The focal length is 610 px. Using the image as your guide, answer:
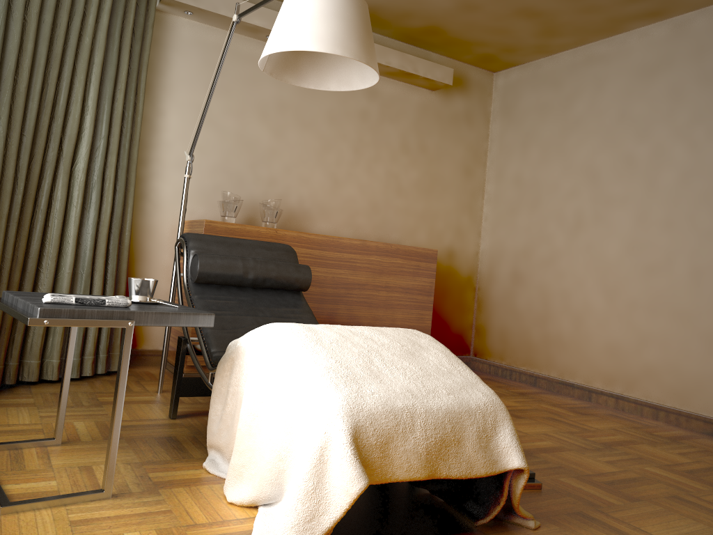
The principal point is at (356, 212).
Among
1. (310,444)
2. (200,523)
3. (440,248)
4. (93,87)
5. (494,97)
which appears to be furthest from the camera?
(494,97)

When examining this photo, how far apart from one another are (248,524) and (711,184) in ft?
10.4

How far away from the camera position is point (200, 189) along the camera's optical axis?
3.90m

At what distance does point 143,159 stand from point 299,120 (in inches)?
43.3

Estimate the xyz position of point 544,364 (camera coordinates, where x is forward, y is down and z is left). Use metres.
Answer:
(4.38, 1.09, -1.34)

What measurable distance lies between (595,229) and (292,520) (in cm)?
329

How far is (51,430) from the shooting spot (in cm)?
227

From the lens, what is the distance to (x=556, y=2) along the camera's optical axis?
383cm

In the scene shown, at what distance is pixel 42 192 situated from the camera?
290 cm

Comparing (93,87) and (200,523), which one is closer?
(200,523)

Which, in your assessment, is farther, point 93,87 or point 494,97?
point 494,97

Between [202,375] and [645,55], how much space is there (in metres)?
3.39

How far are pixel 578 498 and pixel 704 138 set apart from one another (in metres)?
2.42

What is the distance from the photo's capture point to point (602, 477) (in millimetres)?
2380

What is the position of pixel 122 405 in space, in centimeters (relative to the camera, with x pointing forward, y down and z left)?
(174, 55, 66)

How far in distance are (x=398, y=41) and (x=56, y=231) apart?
286 centimetres

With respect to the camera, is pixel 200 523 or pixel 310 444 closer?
pixel 310 444

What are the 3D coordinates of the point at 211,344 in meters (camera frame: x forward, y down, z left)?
(2.42, 0.52, 0.57)

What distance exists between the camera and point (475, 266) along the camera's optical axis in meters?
5.07

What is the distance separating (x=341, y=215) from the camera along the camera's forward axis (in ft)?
14.5

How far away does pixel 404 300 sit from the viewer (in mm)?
4152

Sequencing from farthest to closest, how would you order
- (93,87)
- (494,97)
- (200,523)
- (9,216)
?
(494,97), (93,87), (9,216), (200,523)

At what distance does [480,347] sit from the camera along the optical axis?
4.94 metres
